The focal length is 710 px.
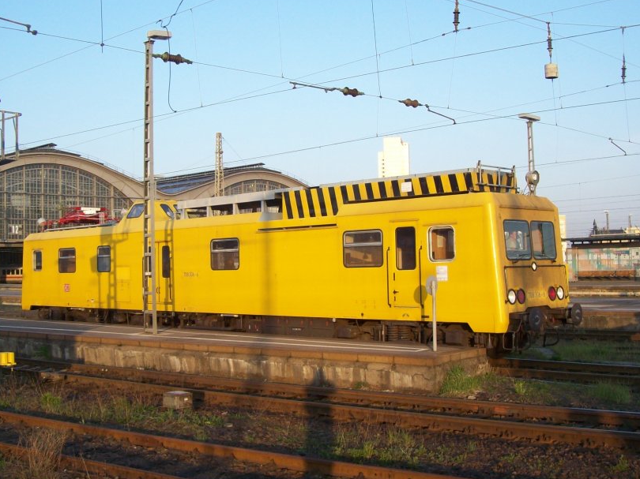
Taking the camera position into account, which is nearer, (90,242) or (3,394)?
(3,394)

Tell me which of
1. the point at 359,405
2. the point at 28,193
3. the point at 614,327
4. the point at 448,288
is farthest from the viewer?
the point at 28,193

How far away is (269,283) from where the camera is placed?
638 inches

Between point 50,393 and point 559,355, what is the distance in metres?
10.3

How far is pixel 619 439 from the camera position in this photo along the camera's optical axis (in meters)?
7.97

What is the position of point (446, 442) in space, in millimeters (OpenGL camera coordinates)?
(1545, -2489, -8685)

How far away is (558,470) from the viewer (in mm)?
7337

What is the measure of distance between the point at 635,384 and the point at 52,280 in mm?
17842

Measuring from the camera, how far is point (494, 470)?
746 cm

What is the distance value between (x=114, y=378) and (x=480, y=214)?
7959mm

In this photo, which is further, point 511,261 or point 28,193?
point 28,193

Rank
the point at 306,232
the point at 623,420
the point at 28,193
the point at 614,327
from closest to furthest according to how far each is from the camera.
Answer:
the point at 623,420 → the point at 306,232 → the point at 614,327 → the point at 28,193

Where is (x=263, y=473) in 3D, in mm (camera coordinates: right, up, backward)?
(-606, -2518, -7624)

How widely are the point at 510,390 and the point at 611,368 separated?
9.13ft

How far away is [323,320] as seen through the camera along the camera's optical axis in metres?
15.6

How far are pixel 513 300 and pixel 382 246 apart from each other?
2754 mm

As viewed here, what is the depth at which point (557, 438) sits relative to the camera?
8.42 metres

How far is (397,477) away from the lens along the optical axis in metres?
6.97

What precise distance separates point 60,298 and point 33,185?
44.3m

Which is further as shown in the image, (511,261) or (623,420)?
(511,261)

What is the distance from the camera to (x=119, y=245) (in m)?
20.1

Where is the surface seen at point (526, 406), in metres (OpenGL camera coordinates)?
(2.88, -2.32, -9.85)

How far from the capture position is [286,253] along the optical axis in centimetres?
1571
